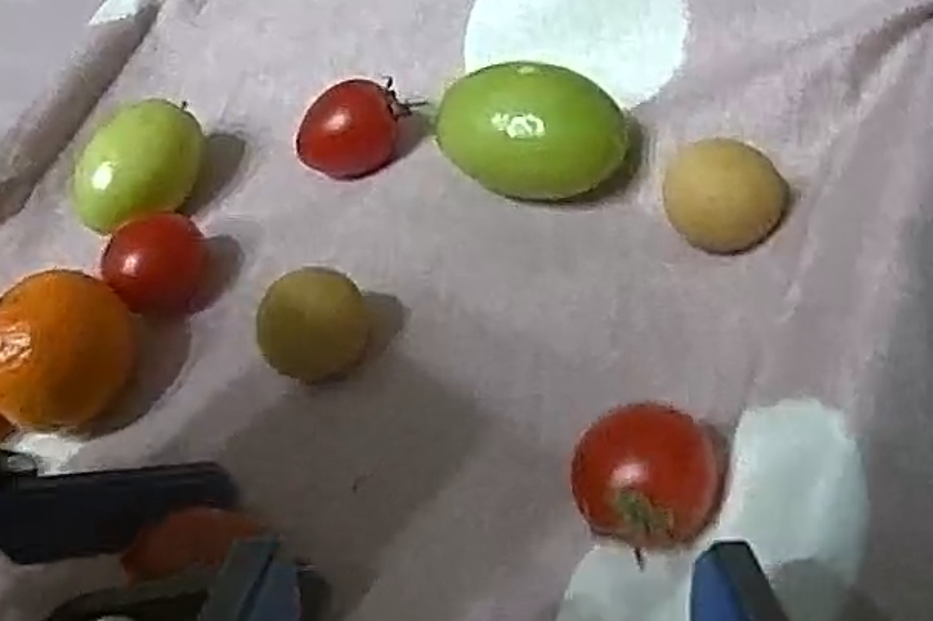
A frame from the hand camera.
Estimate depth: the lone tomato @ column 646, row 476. 6.5 inches.
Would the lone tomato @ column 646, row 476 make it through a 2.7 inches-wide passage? Yes.
